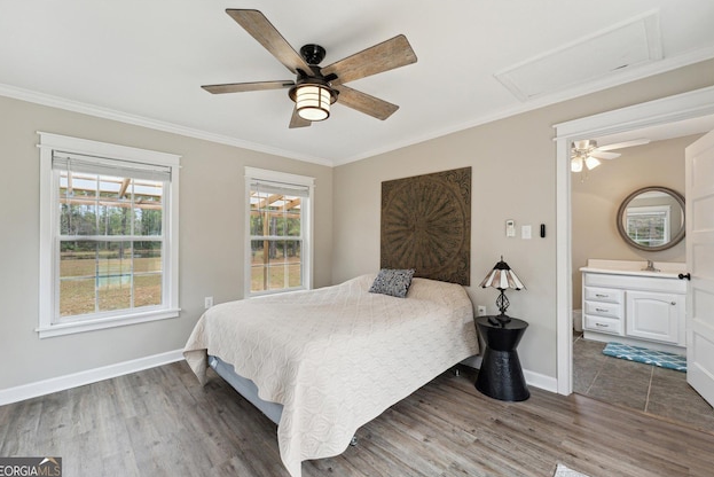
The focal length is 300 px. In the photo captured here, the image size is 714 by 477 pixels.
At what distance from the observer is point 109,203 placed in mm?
2945

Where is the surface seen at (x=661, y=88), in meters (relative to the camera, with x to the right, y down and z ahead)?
(2.13, -1.05, 2.11)

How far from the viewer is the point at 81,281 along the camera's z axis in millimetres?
2808

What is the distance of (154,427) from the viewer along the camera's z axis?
2079 millimetres

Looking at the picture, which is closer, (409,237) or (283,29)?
(283,29)

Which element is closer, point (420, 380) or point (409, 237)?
point (420, 380)

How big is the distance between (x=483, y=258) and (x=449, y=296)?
1.70 feet

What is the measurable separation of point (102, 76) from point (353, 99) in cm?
191

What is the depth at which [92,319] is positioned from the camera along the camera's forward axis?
282 centimetres

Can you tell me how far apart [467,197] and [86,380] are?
398cm

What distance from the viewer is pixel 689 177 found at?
8.72ft

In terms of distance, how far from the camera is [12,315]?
8.00 ft

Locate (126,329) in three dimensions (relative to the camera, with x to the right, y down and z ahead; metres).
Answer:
(-2.26, 0.89, 2.95)

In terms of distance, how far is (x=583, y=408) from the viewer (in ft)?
7.61

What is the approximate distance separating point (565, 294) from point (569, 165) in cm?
107

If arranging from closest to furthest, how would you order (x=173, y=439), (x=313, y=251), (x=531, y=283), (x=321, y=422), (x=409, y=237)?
(x=321, y=422), (x=173, y=439), (x=531, y=283), (x=409, y=237), (x=313, y=251)

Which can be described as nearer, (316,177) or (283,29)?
(283,29)

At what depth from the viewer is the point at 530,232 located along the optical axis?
8.88 ft

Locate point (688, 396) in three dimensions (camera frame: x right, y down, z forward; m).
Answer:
(2.70, 1.28, 2.48)

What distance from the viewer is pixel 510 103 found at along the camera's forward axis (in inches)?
107

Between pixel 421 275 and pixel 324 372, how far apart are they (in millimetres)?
2072

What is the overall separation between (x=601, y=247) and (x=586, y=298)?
82 centimetres

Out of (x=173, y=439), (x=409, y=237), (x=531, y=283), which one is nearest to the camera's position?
(x=173, y=439)
